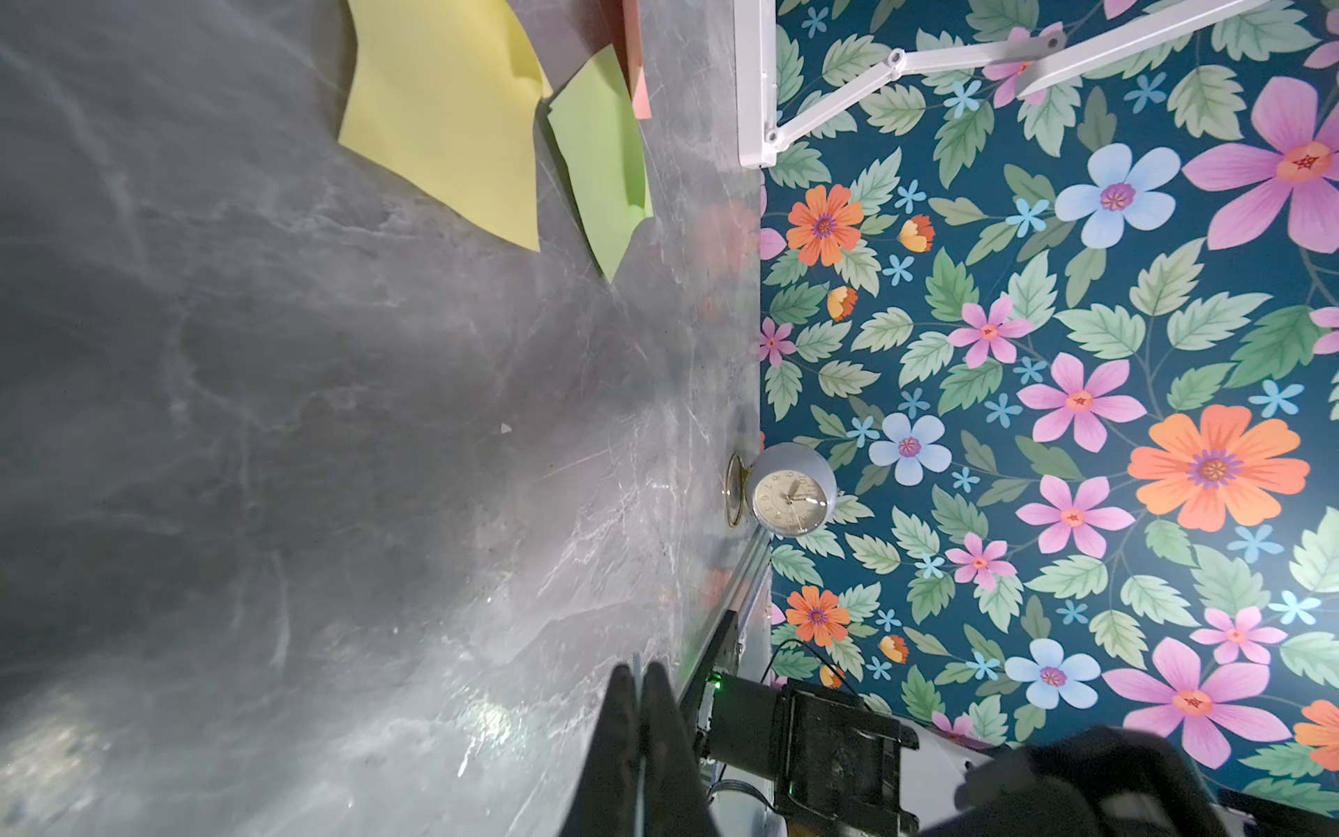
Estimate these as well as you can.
The real width of the small round clock near (788, 480) is roughly 8.7 centimeters.
The estimated depth of the small round clock near (788, 480) from the camera is 45.7 centimeters.
